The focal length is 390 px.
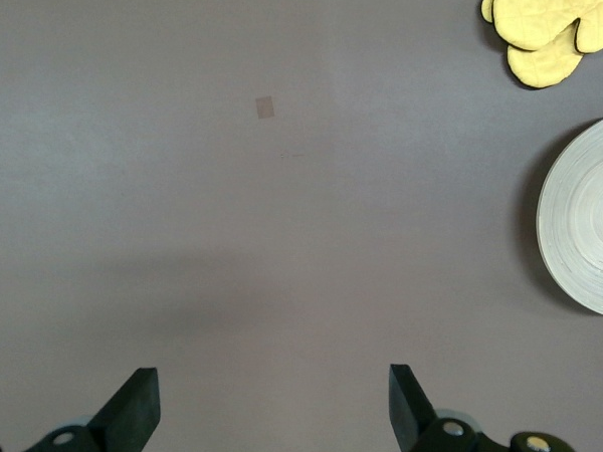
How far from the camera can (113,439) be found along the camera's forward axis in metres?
0.116

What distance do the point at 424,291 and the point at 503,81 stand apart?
1.071ft

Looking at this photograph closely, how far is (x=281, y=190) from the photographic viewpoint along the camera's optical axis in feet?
1.901

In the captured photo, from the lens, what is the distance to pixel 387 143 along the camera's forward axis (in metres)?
0.569

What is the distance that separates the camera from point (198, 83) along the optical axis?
1.846 feet

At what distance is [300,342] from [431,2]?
533 millimetres

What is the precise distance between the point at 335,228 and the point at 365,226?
45 mm

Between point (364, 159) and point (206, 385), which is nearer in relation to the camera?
point (364, 159)

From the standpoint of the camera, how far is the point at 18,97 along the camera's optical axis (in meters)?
0.569

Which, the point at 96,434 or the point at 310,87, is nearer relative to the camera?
the point at 96,434

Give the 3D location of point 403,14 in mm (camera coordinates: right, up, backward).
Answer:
(144, 299, -546)

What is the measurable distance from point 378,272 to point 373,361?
0.467 feet

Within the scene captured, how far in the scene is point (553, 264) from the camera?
1.822 feet

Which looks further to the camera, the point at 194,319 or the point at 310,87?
the point at 194,319

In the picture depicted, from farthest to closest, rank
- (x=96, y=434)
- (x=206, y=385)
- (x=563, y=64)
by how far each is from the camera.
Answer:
(x=206, y=385) → (x=563, y=64) → (x=96, y=434)

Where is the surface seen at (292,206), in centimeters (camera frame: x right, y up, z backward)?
(-1.3, 2.9, -58.2)

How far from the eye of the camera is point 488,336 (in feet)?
1.977

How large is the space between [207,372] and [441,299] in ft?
1.261

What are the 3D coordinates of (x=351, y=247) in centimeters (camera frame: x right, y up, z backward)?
(7.5, -3.3, -58.8)

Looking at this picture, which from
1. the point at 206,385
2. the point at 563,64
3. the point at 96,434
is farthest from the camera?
the point at 206,385

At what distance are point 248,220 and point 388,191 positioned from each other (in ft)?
0.697

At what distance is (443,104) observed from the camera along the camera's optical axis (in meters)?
0.561

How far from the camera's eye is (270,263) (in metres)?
0.593
